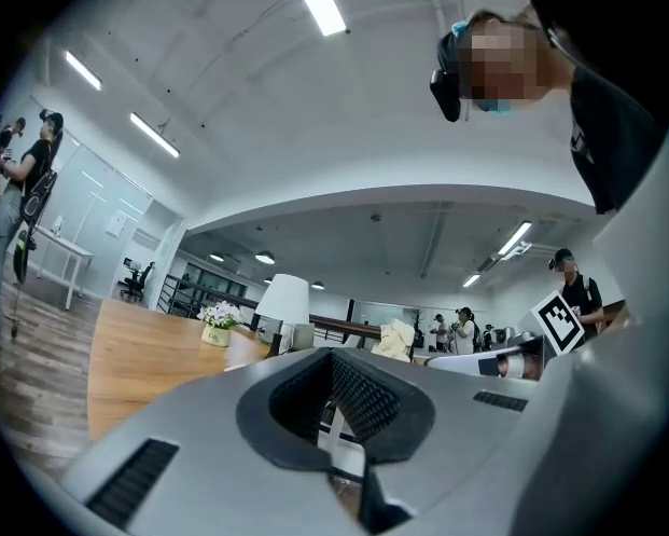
Which is farther away in this picture, the spot at pixel (343, 202) or the lamp at (281, 305)? Answer in a sentence.
In terms of distance to the camera, between the spot at pixel (343, 202) and the lamp at (281, 305) the larger belongs to the spot at pixel (343, 202).
The lamp at (281, 305) to the spot at pixel (204, 174), how far? Answer in a sentence.
From the lamp at (281, 305) to the spot at pixel (204, 174) it is 4.51 m.
please estimate depth for the spot at pixel (451, 190)
Answer in a sentence.
In camera coordinates, the spot at pixel (451, 190) has a depth of 1.12 m.
I want to know how far the spot at pixel (367, 360) is from the camera. Answer in a sentence.
The spot at pixel (367, 360) lies at roughly 0.09 m from the camera.
the depth at the spot at pixel (408, 214)? Answer in a sentence.
From the viewpoint of this photo, the spot at pixel (408, 214) is 2.86 m away.
The spot at pixel (204, 174) closer than 2 m to the lens? (yes/no)
No
